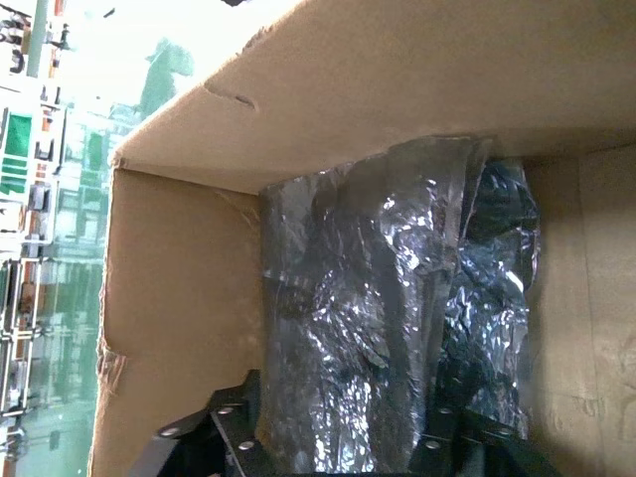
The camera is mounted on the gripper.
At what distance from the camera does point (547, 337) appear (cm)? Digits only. 18.7
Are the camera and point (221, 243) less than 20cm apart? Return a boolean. False
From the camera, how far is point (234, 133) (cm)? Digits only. 17.2
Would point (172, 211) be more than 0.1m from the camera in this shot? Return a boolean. True
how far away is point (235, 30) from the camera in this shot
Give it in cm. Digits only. 45.8
